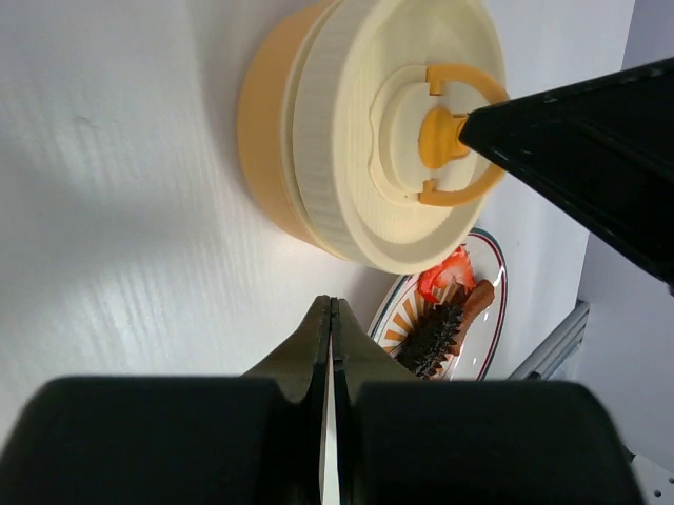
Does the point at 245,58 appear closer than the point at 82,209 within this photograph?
No

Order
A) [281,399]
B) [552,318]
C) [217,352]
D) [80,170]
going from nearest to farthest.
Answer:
[281,399], [80,170], [217,352], [552,318]

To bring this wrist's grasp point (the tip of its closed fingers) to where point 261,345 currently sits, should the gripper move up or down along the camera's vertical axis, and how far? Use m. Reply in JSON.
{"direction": "down", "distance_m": 0.029}

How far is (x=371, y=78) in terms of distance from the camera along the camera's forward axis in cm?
14.0

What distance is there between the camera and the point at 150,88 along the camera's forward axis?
0.493 feet

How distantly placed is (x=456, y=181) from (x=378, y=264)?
2.23 inches

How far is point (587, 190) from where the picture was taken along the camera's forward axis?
133 mm

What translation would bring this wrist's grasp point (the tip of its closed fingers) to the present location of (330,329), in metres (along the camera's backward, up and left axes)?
(0.039, 0.000, 0.000)

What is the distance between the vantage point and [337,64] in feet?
0.439

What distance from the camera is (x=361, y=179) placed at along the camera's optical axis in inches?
5.90

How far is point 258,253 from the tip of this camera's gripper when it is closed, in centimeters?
6.8

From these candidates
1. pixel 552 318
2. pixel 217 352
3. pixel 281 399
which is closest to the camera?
pixel 281 399

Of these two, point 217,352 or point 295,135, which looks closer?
point 295,135

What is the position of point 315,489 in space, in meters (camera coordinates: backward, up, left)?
(-0.070, -0.040, 0.004)

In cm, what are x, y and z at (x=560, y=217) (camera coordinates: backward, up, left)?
(-49.1, 4.7, -26.8)

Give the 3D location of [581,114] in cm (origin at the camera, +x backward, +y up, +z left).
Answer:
(-13.1, 4.6, -7.8)

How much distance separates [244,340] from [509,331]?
36.2cm

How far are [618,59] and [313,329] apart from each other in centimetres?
57.1

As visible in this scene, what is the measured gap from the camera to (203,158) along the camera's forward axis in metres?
0.171

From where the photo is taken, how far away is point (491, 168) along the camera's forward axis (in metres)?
0.168

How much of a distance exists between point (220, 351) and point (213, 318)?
0.77 inches

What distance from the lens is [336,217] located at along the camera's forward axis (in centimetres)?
14.7

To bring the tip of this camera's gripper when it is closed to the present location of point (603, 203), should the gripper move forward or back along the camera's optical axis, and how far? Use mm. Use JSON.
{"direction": "back", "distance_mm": 18}

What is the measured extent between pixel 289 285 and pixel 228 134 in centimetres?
8.5

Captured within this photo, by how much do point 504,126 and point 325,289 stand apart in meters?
0.135

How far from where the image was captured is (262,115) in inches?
6.27

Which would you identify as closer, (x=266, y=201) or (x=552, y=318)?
(x=266, y=201)
